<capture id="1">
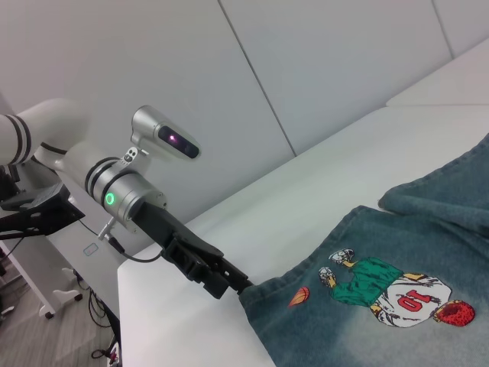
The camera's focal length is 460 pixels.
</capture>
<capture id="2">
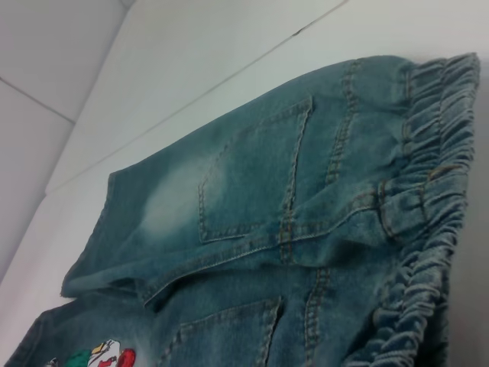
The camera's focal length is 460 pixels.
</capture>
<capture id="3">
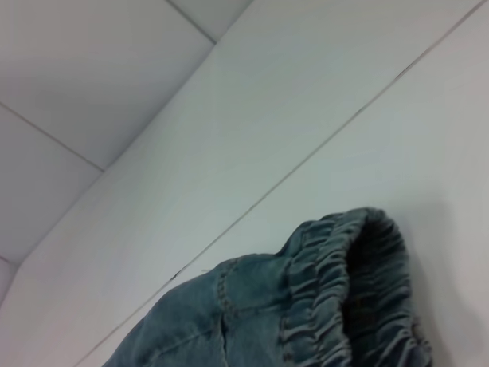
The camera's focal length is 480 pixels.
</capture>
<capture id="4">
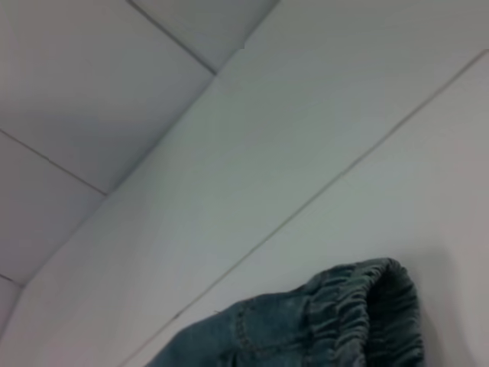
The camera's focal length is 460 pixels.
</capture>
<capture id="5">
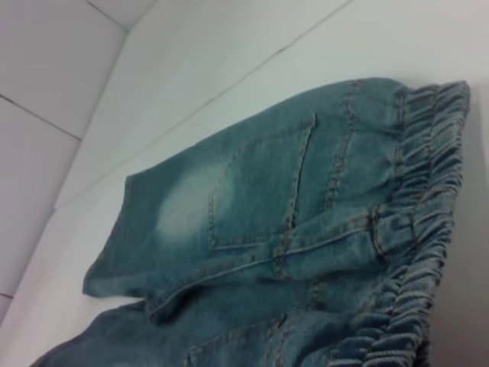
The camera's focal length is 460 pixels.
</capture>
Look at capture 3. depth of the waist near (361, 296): 26.7 cm
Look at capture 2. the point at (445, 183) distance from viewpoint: 22.3 cm
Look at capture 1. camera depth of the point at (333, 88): 90.7 cm
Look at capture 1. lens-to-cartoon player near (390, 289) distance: 40.2 cm
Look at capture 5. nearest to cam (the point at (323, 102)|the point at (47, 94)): the point at (323, 102)
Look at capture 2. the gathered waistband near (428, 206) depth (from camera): 22.3 cm
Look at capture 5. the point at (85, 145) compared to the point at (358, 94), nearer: the point at (358, 94)
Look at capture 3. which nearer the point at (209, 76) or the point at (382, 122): the point at (382, 122)
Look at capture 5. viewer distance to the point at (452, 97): 28.4 cm
